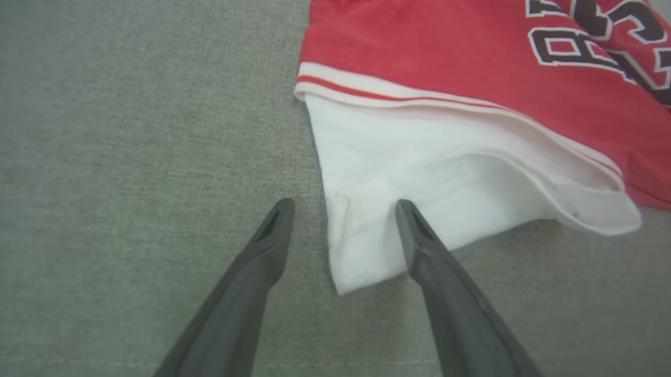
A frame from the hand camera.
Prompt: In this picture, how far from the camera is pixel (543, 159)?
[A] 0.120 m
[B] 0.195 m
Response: A

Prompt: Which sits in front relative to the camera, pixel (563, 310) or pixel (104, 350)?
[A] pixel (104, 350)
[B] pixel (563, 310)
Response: A

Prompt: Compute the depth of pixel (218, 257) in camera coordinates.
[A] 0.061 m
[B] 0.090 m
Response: B

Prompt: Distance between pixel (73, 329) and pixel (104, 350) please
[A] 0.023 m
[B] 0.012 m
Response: B

